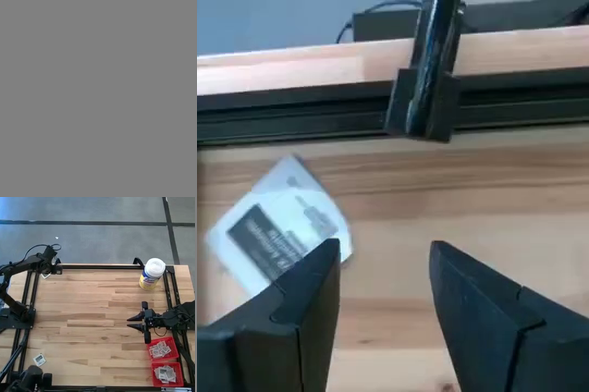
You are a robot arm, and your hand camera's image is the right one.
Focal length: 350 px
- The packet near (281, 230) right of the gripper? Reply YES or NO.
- NO.
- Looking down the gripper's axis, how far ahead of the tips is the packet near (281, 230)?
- Around 0.042 meters.
